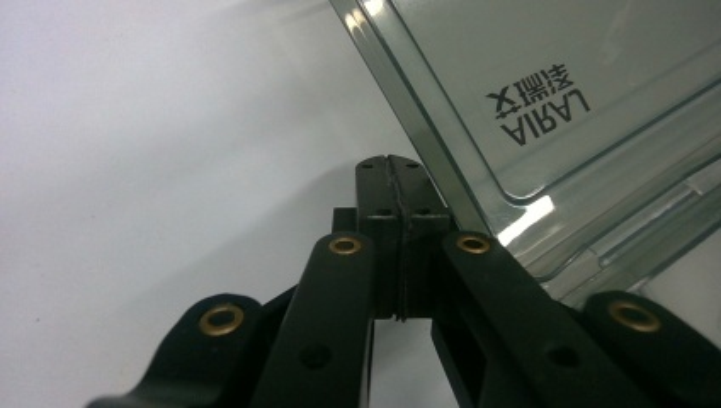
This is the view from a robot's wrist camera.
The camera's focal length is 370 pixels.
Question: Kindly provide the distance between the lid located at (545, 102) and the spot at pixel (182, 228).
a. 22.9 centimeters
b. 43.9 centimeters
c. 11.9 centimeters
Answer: c

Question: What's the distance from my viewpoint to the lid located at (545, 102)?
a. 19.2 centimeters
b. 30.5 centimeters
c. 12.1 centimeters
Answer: c

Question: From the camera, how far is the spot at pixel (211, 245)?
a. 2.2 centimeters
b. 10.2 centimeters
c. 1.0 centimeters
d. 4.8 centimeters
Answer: b

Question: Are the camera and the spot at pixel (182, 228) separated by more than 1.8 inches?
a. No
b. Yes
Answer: b

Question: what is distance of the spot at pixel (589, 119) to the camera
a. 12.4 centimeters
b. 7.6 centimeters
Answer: a

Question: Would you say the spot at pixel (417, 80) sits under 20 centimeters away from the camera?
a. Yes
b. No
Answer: a

